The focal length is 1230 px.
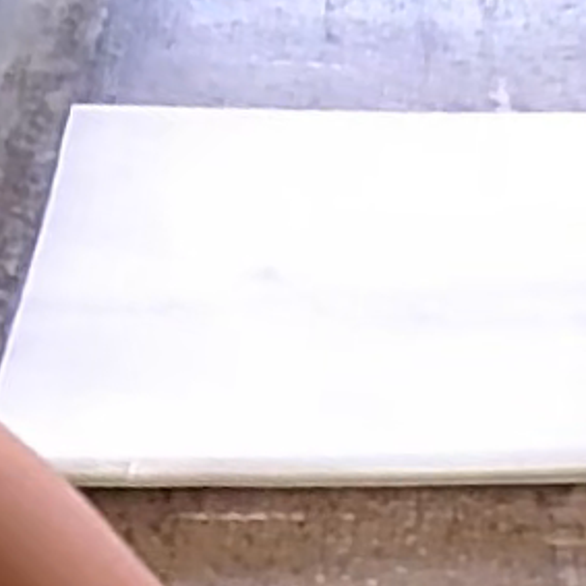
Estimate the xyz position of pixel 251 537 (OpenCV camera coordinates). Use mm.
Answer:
(-13, 77, 390)

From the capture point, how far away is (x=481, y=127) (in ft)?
1.780

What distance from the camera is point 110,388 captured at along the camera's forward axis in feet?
1.396

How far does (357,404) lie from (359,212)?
106 mm

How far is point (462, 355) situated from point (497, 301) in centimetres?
3.5

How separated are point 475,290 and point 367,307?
4.3 cm

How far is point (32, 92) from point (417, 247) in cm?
20.9

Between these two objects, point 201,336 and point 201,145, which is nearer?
point 201,336

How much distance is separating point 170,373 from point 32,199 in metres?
0.130

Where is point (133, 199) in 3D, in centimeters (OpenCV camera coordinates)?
(-6.3, -3.7, 49.8)

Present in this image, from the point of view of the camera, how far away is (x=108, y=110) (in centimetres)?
54.5

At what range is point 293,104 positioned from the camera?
0.562 metres

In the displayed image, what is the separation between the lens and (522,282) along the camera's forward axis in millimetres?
466

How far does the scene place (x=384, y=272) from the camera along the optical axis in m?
0.469

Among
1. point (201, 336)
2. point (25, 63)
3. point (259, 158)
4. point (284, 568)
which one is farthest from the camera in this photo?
point (25, 63)

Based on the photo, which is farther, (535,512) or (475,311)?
(475,311)

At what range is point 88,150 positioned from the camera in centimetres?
52.0

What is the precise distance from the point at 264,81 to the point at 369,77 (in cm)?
5.0

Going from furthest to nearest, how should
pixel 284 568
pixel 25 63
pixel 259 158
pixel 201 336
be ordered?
1. pixel 25 63
2. pixel 259 158
3. pixel 201 336
4. pixel 284 568

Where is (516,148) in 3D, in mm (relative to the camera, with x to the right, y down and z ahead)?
(98, -63, 532)

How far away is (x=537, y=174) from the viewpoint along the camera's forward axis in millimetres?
517

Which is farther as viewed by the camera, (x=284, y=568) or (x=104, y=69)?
(x=104, y=69)

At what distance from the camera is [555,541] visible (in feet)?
1.252
